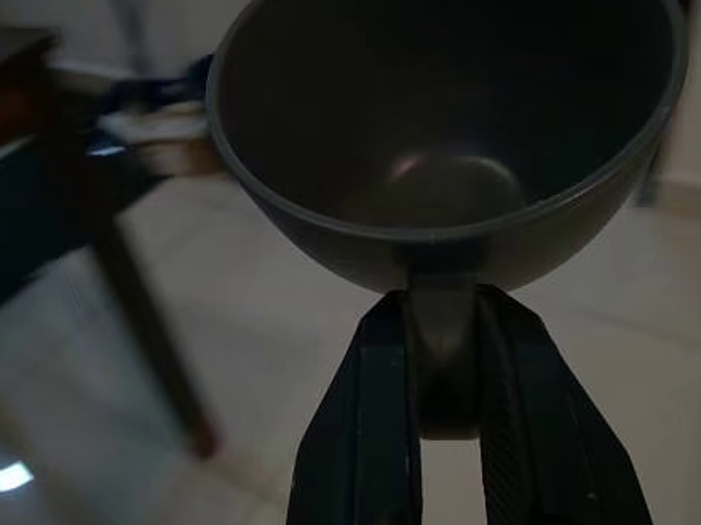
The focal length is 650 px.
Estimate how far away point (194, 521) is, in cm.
90.8
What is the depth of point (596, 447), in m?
0.07
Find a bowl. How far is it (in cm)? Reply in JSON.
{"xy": [451, 98], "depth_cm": 15.6}
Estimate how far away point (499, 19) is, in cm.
13.8
